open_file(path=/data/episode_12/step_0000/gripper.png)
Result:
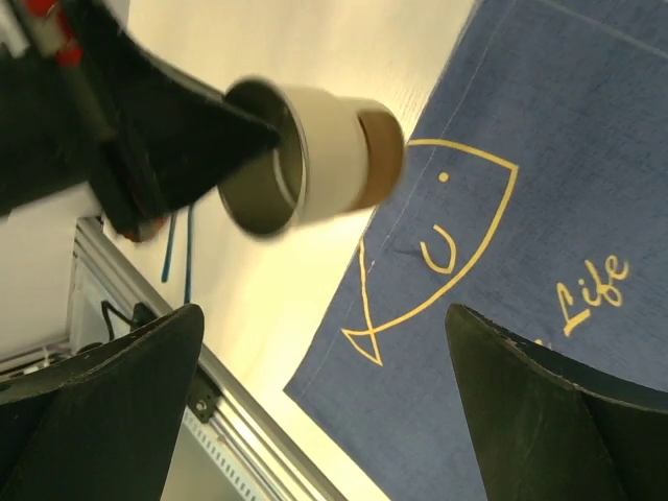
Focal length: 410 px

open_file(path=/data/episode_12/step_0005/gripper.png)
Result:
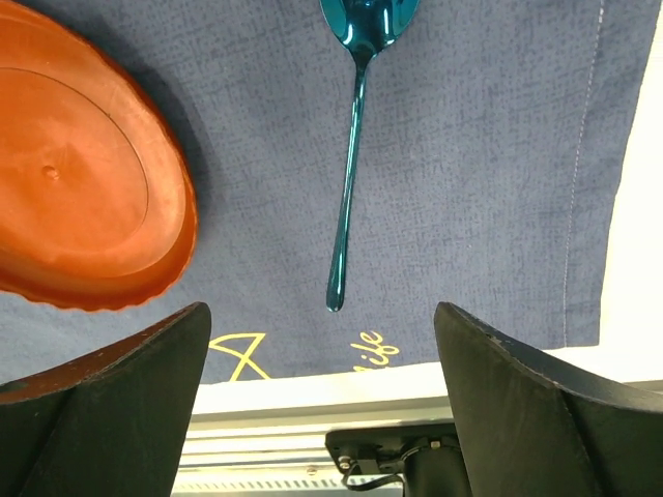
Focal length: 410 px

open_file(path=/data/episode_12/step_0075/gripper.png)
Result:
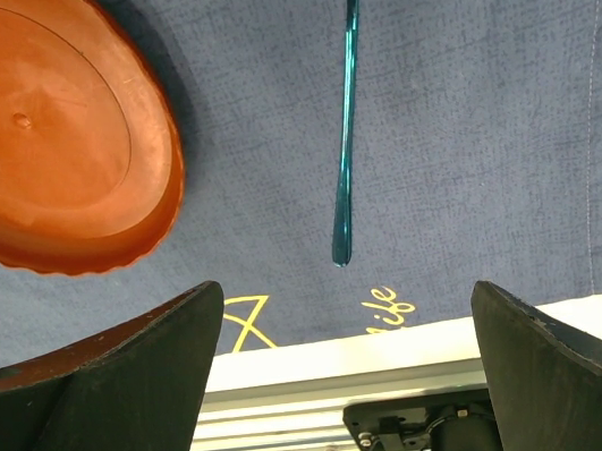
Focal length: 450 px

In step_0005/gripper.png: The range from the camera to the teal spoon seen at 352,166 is 8.0 inches.
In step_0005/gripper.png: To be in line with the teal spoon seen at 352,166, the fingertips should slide 0.6 inches to the right.
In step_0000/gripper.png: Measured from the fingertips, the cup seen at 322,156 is 2.7 inches away.
